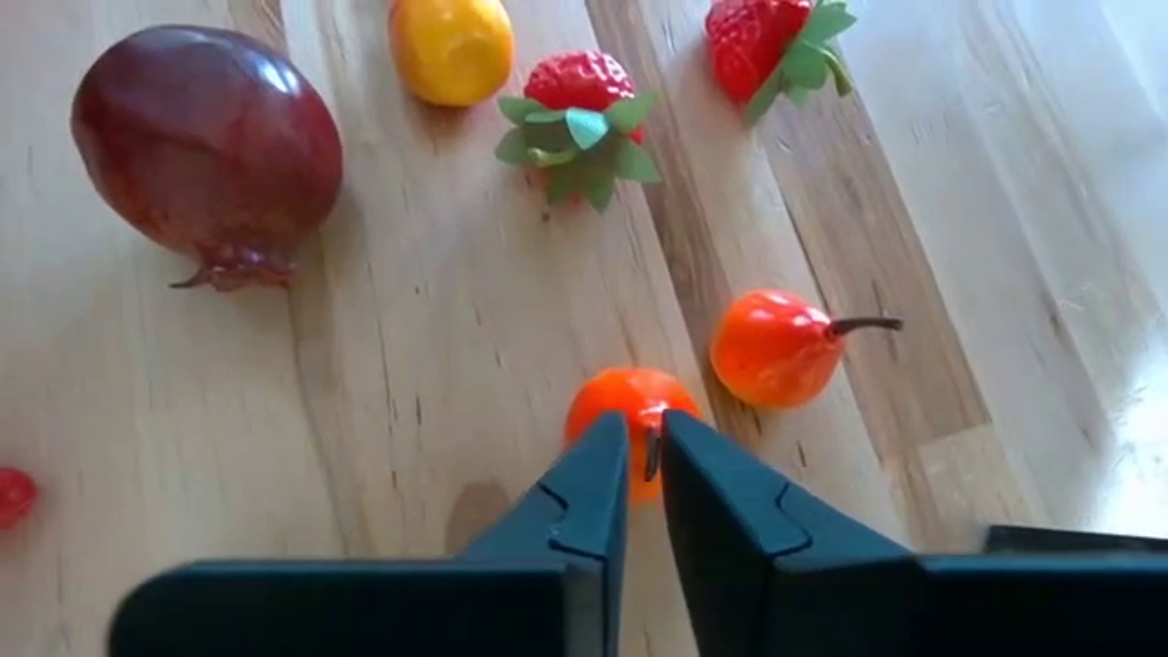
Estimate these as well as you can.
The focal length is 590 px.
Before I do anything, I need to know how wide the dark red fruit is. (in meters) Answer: 0.044
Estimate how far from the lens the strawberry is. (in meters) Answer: 0.144
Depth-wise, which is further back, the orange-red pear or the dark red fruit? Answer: orange-red pear
